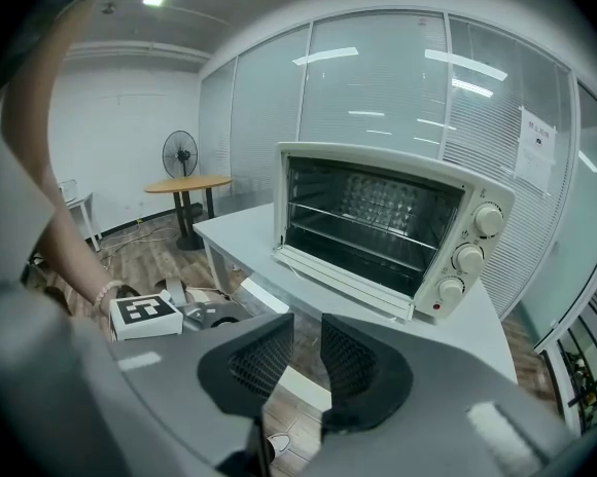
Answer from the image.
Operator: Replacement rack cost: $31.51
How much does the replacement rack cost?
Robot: The replacement rack costs $31.51.
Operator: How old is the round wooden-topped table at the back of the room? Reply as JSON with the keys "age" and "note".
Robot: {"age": null, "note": "The photo can't show how old the table is."}
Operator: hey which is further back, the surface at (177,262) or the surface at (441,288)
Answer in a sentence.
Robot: I think the surface at (177,262).
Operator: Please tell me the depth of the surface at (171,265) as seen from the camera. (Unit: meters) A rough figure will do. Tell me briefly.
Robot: Maybe 1.4 m.
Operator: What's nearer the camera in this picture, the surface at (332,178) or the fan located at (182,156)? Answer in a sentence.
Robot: The surface at (332,178) sits closer.
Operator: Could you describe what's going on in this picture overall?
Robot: This is a wide, fisheye-like view of an indoor room with frosted glass partitions, seen from just behind a pair of dark gripper jaws. A pale toaster oven with its door open sits on a white table, and a person's arm reaches in on the left near a white block with a black-and-white marker. Farther back there is a fan and a wooden-topped table on a wood-look floor.
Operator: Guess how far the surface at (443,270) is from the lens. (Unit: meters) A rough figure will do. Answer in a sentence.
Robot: It's 0.2 m away.
